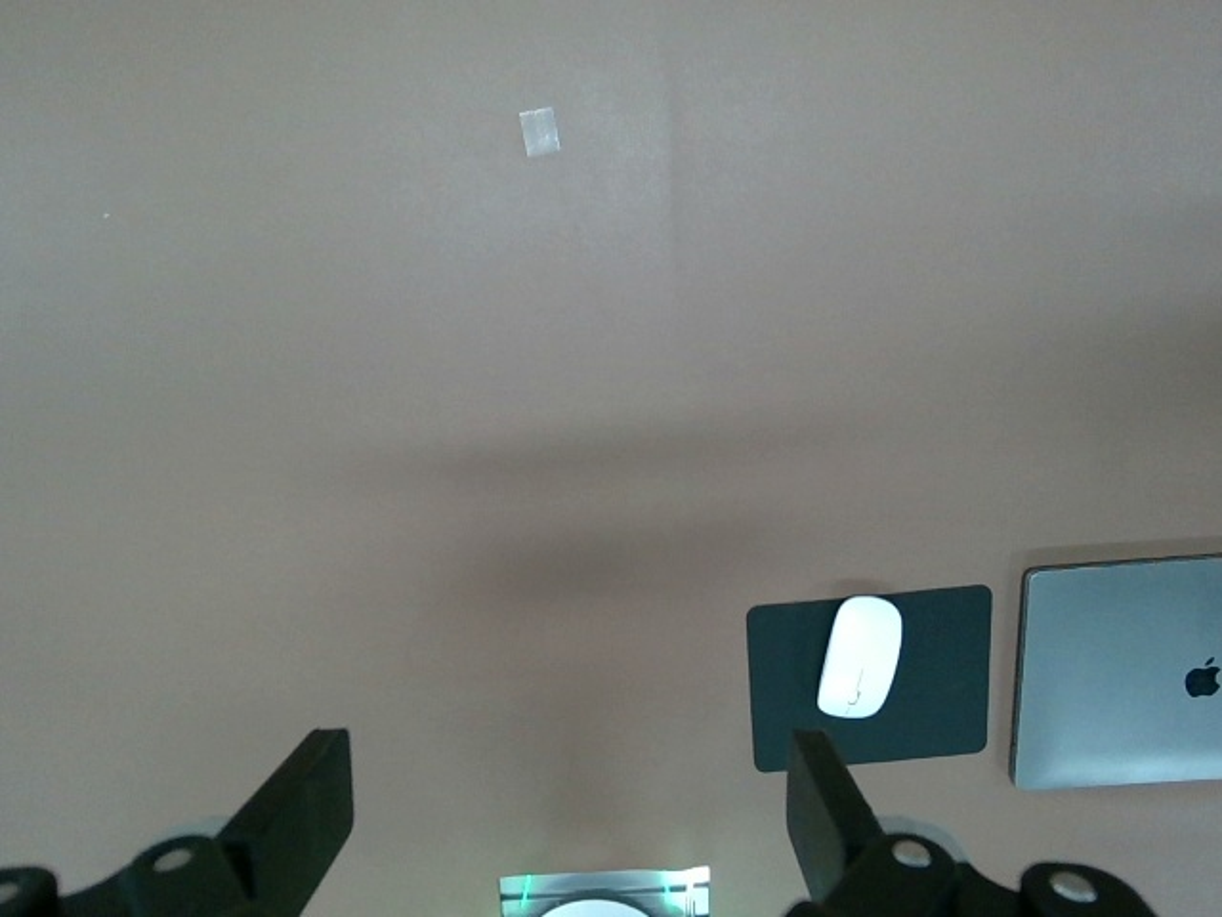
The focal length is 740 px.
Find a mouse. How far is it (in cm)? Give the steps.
Pixel: (860, 656)
Opposite edges: (847, 717), (876, 596)
Span in the image = sqrt((876 - 847)^2 + (717 - 596)^2) = 124 px
Real span ≈ 11.0 cm
Distance from the camera = focal length * real span / span in the image = 740 * 11.0 / 124 = 65.6 cm
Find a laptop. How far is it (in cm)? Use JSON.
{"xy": [1116, 669], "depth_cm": 63.3}
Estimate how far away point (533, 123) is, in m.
0.523
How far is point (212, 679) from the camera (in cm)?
63.2
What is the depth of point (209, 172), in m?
0.530
